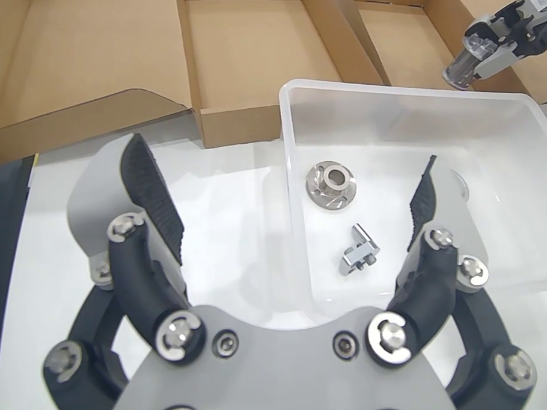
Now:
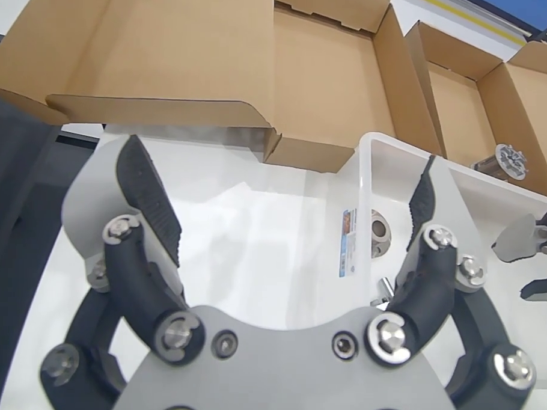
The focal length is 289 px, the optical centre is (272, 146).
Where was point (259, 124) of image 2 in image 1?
[173, 108]
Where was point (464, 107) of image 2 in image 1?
[412, 34]
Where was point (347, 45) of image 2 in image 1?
[274, 11]
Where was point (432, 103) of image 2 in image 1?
[365, 38]
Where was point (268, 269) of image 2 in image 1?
[231, 249]
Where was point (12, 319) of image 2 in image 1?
hidden
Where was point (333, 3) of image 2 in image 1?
out of view
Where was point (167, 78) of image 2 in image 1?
[81, 94]
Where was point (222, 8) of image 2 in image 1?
[125, 11]
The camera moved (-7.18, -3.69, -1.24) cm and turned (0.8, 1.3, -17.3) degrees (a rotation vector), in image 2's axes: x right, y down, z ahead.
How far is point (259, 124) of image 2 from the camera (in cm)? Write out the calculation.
In image 1: (173, 108)
Lens distortion: small
Corrected for the turn = (173, 108) rotated by (-0.8, -1.3, 17.3) degrees = (181, 83)
Disparity in x = 181 - 259 = -78 px
Pixels from centre = 181 - 272 = -91 px
Depth = (focal length × move right - pixels from centre × move ahead) / disparity = (289 × (-7.18) - (-91) × (-1.24)) / (-78) = (-2075.02 - 112.84) / (-78) = -2187.86 / (-78) = 28.0 cm
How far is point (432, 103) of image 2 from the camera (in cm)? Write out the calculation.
In image 1: (365, 38)
Lens distortion: small
Corrected for the turn = (365, 38) rotated by (-0.8, -1.3, 17.3) degrees = (384, 74)
Disparity in x = 384 - 432 = -48 px
Pixels from centre = 384 - 272 = 112 px
Depth = (focal length × move right - pixels from centre × move ahead) / disparity = (289 × (-7.18) - 112 × (-1.24)) / (-48) = (-2075.02 - (-138.88)) / (-48) = -1936.14 / (-48) = 40.3 cm
